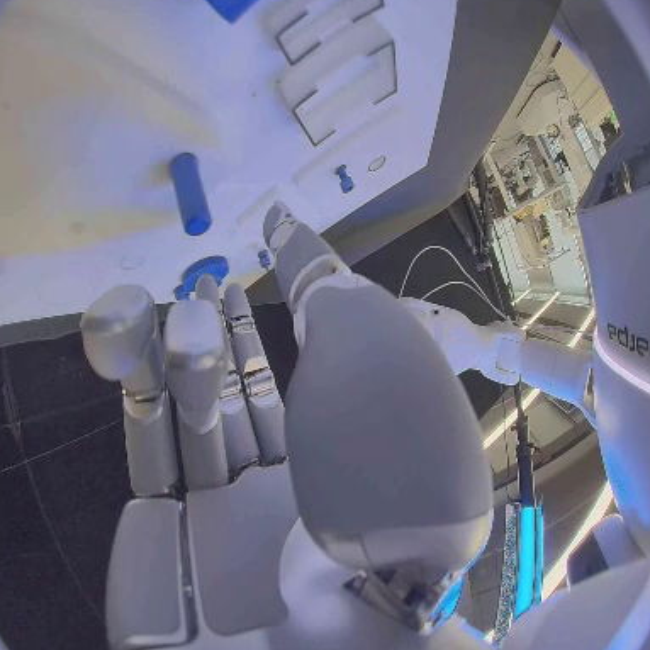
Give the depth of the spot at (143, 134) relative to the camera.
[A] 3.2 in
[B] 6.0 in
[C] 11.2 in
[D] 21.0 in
[A]
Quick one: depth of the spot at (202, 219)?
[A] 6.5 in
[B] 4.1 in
[B]
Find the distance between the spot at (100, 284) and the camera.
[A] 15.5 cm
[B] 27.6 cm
[A]
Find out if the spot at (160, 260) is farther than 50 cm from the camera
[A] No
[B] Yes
[A]
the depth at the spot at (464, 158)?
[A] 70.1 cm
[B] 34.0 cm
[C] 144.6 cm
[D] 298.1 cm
[B]
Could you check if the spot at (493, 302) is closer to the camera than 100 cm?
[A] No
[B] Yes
[B]
